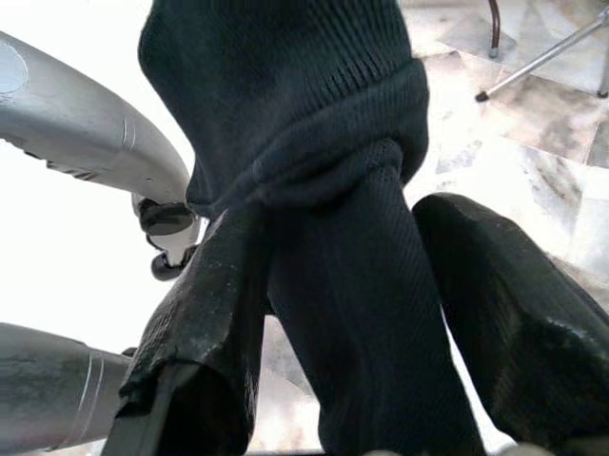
In terms of distance from the camera, does pixel (x=9, y=407) exceed pixel (x=296, y=167)? True or false? True
In terms of distance from the camera, does pixel (x=388, y=288) exceed pixel (x=594, y=285)? True or false? False
In terms of distance from the camera, does pixel (x=237, y=230) exceed pixel (x=545, y=60)? True or false? False
please estimate depth for pixel (x=450, y=182) About 1.022 metres
